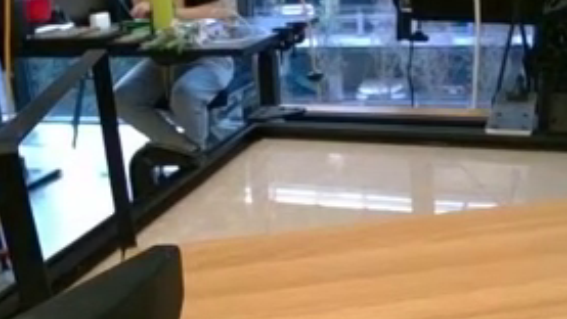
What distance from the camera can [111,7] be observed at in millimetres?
2647

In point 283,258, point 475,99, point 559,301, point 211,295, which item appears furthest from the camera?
point 475,99

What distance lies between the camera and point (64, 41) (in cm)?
229.9

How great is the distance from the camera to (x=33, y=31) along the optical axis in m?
2.61

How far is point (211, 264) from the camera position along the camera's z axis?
16.41 inches

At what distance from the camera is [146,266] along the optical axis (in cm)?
9.6

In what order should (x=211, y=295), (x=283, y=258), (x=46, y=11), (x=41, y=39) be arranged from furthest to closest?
1. (x=46, y=11)
2. (x=41, y=39)
3. (x=283, y=258)
4. (x=211, y=295)

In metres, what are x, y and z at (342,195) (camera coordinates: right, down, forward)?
(0.058, 0.035, 0.637)

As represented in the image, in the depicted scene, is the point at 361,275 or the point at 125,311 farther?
the point at 361,275

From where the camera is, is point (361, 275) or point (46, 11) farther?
point (46, 11)

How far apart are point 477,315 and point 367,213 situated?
252mm

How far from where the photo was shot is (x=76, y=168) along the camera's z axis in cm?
353.8

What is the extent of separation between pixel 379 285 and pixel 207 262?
0.11 m

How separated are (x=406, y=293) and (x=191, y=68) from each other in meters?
2.47

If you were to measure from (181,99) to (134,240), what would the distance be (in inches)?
89.60

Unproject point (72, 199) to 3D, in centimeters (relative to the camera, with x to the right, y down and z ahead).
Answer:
(-96.9, 18.5, 310.5)

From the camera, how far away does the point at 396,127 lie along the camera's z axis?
0.79 meters

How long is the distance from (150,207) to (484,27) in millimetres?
715

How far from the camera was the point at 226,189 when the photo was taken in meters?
0.67

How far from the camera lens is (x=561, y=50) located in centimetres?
68.7

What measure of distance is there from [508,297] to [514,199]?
26.1 centimetres

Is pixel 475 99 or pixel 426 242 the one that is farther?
pixel 475 99

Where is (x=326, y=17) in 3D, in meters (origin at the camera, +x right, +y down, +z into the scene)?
(0.211, -0.687, 3.209)
